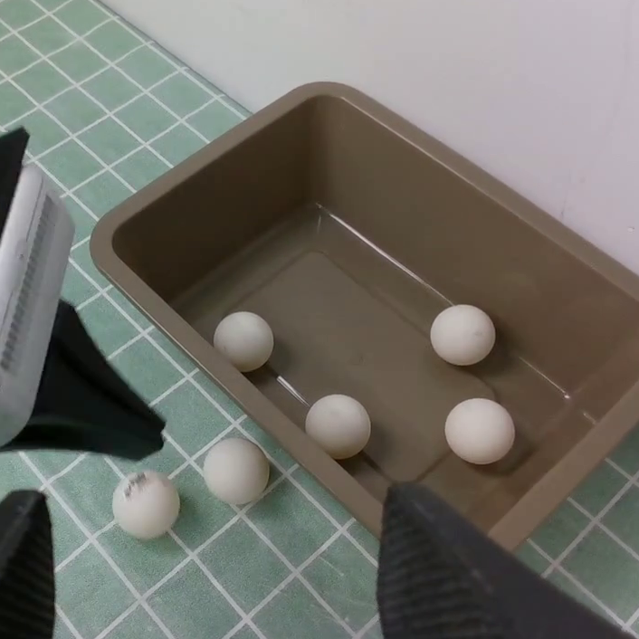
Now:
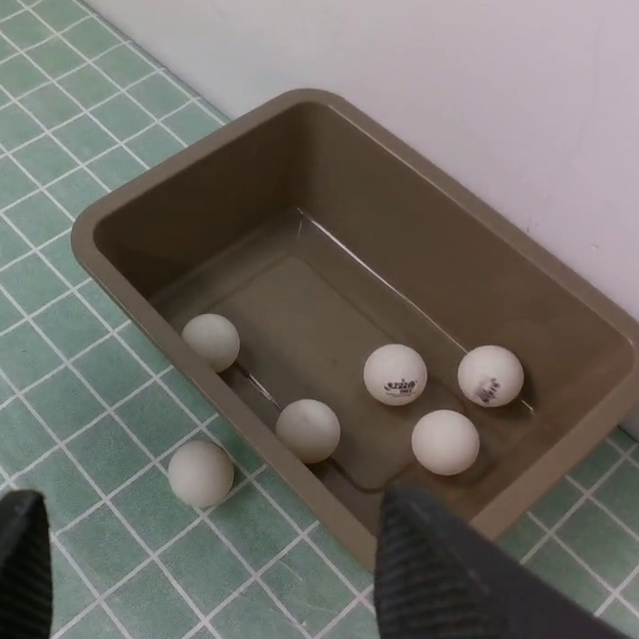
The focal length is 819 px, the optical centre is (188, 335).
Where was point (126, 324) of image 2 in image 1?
[156, 324]
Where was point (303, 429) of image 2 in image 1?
[331, 425]
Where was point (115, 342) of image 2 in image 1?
[146, 343]
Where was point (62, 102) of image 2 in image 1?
[87, 106]
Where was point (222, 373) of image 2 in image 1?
[250, 371]
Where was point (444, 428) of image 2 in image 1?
[477, 417]
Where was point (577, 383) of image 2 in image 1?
[617, 367]
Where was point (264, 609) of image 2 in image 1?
[306, 606]
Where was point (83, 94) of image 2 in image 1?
[107, 97]
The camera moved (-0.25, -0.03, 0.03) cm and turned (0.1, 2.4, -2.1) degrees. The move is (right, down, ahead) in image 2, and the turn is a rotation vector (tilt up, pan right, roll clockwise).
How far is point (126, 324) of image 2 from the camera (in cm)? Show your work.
In image 1: (156, 324)
Lens distortion: small
Without the rotation = (156, 324) rotated by (-0.1, -2.4, 2.1) degrees = (122, 324)
Shift in x = 122 - 126 = -4 px, too small to triangulate
Depth ≈ 58.0 cm
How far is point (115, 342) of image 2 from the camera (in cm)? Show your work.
In image 1: (146, 343)
Lens distortion: small
Without the rotation = (146, 343) rotated by (-0.1, -2.4, 2.1) degrees = (111, 342)
Shift in x = 111 - 115 = -4 px, too small to triangulate
Depth ≈ 57.1 cm
